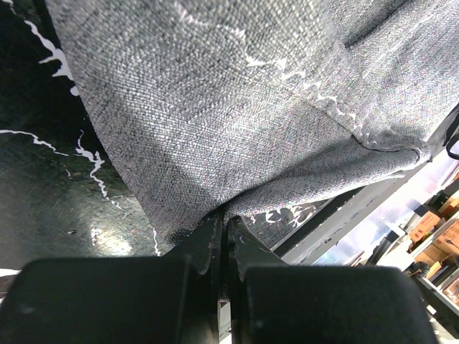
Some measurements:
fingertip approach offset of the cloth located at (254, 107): 0.4 inches.
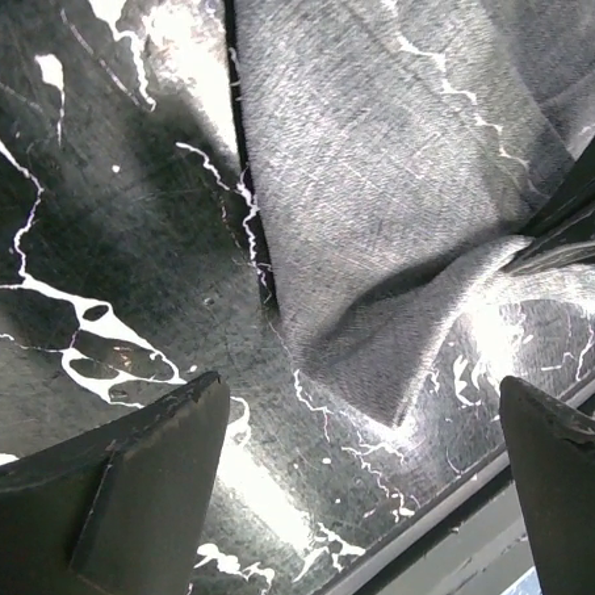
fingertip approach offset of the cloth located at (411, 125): 3.0 inches.
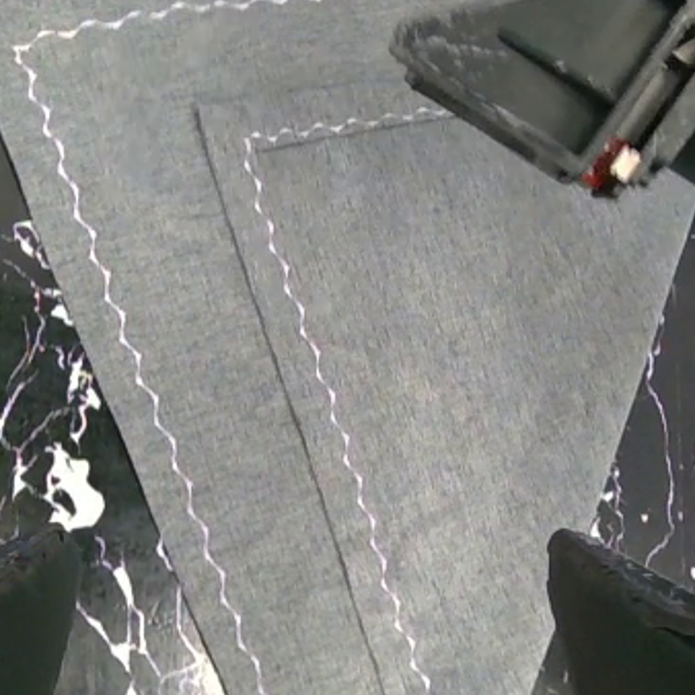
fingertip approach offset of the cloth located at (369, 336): 9.3 inches.
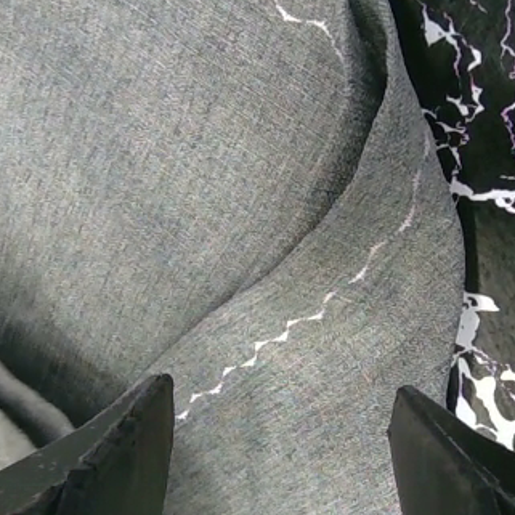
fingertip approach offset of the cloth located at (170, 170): 4.2 inches.
